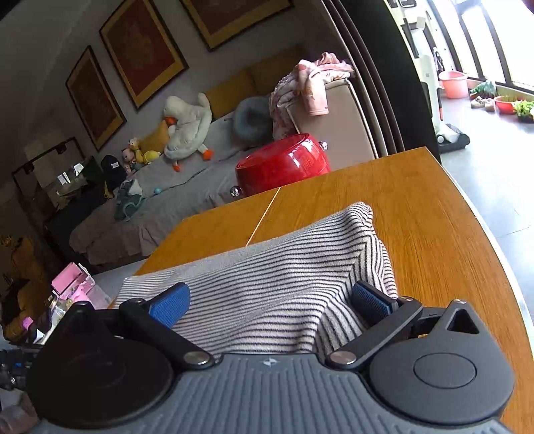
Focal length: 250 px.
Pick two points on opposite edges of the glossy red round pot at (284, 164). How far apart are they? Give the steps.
True size ≈ 24.7 cm
Opposite edges: (236, 175), (323, 150)
Apparent size = sqrt((323 - 236)^2 + (175 - 150)^2) = 91 px
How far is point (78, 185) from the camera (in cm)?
235.4
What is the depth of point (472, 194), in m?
0.91
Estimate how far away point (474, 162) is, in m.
1.10
